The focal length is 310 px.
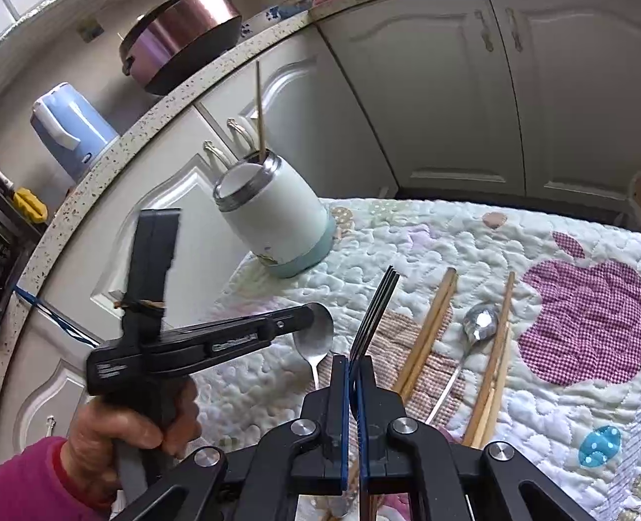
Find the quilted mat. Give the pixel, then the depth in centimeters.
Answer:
[591, 312], 17.0 centimeters

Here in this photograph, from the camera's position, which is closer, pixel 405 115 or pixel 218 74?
pixel 218 74

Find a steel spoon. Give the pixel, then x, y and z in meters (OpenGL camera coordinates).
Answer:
(316, 332), at (-0.004, -0.062, -0.263)

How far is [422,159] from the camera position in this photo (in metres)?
0.926

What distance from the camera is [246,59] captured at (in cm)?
53.7

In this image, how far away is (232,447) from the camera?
25.6 centimetres

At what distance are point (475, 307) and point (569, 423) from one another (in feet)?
0.408

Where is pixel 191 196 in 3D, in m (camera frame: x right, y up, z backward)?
(-0.243, 0.123, -0.539)

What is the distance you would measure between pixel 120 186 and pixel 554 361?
60.5 cm

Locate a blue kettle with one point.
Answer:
(72, 127)

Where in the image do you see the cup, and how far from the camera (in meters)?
(276, 217), 0.316 meters

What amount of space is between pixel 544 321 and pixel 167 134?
1.969ft

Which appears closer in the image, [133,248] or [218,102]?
[133,248]

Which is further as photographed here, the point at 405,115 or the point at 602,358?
the point at 405,115

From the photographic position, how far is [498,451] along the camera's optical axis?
0.058 metres

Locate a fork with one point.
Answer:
[377,312]

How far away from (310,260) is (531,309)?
0.239 meters

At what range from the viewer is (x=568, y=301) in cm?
18.7

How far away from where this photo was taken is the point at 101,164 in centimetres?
38.3

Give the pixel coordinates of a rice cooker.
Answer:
[181, 32]

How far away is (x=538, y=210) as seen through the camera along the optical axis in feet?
2.602

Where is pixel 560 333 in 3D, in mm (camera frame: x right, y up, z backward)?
(182, -52, -177)

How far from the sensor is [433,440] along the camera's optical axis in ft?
0.220
